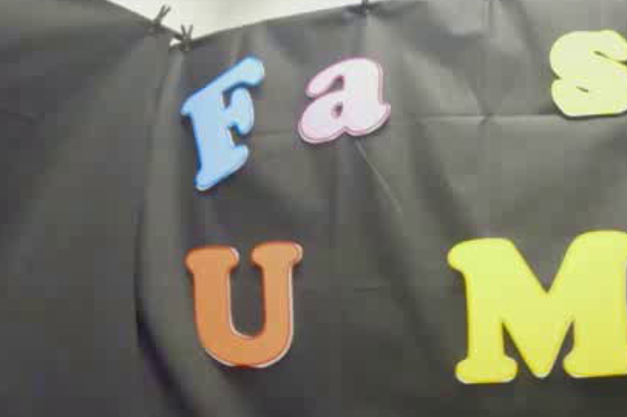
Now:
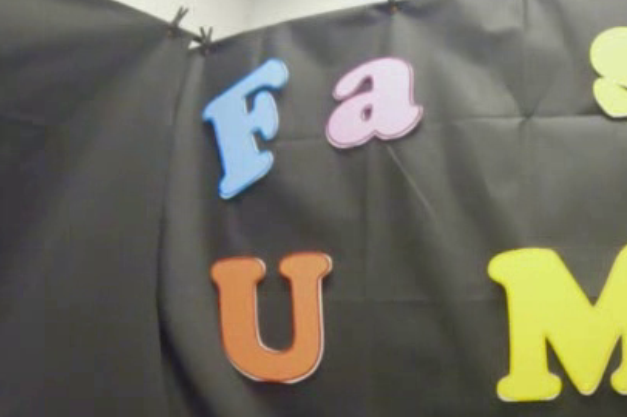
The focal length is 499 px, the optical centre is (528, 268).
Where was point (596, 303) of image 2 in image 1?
[550, 291]
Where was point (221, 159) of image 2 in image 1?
[198, 152]
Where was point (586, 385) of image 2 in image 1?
[540, 368]
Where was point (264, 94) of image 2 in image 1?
[241, 91]
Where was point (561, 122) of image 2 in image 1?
[520, 121]
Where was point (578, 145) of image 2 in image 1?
[535, 143]
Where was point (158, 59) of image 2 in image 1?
[140, 55]
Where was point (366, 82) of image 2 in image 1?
[338, 81]
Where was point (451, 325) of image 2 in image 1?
[413, 311]
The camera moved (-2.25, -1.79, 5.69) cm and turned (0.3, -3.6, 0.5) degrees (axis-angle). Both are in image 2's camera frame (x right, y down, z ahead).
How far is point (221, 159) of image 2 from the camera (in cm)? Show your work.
In image 1: (198, 152)
Lens distortion: too large to triangulate
Depth by eye ~ 93.3 cm
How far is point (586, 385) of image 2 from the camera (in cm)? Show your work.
In image 1: (540, 368)
Lens distortion: too large to triangulate
Depth by eye ~ 83.3 cm
